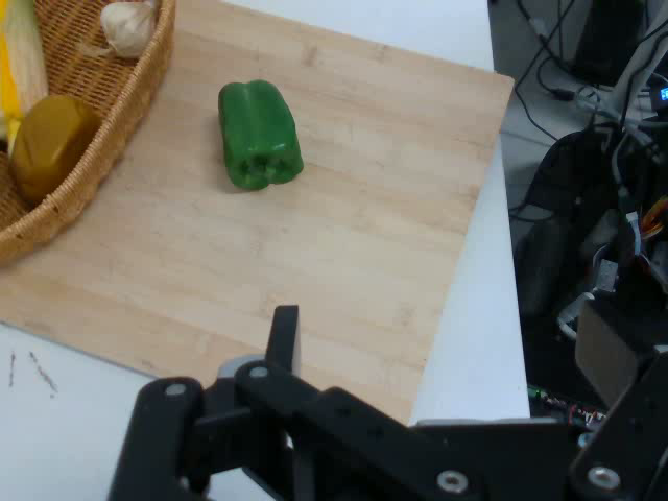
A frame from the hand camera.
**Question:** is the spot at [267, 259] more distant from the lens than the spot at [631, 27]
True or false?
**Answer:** False.

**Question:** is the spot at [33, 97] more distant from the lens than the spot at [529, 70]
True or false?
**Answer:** False.

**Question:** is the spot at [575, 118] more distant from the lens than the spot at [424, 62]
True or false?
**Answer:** True.

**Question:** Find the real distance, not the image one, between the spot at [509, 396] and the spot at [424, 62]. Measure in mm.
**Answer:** 313

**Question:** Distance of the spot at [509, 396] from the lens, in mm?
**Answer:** 489

